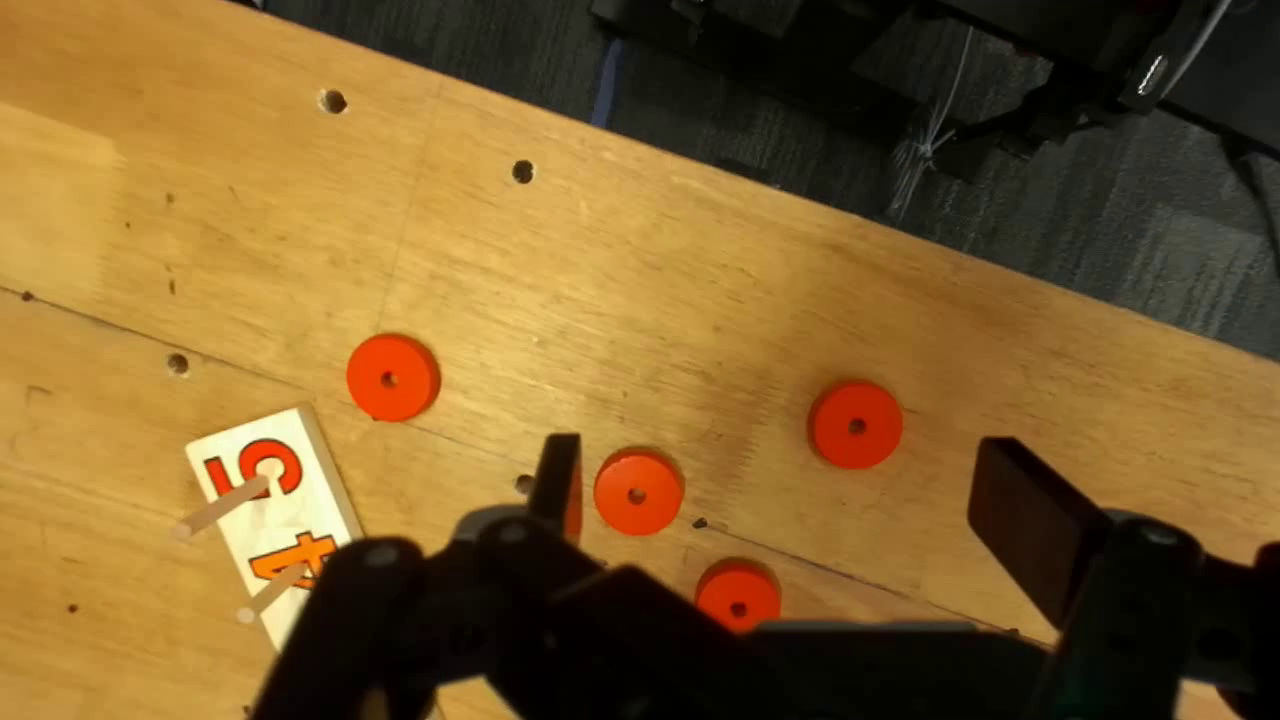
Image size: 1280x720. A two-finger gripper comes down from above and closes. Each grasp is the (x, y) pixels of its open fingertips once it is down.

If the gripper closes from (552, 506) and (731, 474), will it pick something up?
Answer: Yes

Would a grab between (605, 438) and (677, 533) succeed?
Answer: Yes

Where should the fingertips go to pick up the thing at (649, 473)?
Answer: [[573, 476], [706, 499]]

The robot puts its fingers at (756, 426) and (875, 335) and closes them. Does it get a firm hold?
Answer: No

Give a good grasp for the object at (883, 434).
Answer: [[791, 467], [909, 376]]

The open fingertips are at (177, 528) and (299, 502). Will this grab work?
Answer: Yes

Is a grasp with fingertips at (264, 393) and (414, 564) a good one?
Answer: No

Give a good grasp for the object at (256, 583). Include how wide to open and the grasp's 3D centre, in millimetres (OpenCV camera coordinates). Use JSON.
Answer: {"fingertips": [[178, 460], [323, 629]], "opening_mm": 88, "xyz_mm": [-156, 73, 292]}

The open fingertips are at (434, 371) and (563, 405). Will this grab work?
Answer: No

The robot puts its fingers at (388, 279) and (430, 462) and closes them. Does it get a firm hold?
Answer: Yes

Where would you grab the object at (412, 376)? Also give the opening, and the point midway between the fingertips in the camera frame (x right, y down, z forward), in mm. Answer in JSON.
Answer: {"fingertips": [[360, 313], [430, 435]], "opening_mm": 59, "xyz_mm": [-104, 5, 309]}

